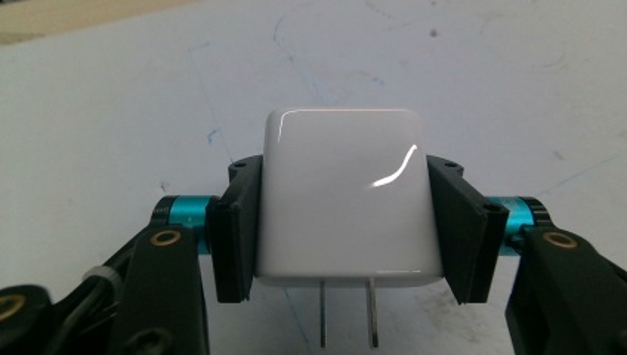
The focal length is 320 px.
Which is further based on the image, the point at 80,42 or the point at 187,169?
the point at 80,42

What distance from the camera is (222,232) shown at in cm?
7.3

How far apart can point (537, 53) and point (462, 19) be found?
0.050m

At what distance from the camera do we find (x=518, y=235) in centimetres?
7.8

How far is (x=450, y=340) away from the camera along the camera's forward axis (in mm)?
113

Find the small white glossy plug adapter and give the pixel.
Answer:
[343, 195]

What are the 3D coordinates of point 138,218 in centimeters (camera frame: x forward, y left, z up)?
(13.5, 7.4, -1.7)

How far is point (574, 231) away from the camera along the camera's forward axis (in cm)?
13.4

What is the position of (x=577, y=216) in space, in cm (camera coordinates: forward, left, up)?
(13.8, -11.5, -1.7)

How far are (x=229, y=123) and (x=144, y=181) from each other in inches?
1.90

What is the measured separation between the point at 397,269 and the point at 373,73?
0.425ft

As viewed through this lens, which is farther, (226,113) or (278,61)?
(278,61)

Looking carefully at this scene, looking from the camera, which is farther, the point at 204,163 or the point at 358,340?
the point at 204,163

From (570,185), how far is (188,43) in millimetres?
216

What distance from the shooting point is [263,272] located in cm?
8.4

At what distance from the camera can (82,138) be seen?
0.514 ft

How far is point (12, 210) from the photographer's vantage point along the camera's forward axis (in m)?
0.137

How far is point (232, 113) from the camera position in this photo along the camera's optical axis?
6.51 inches
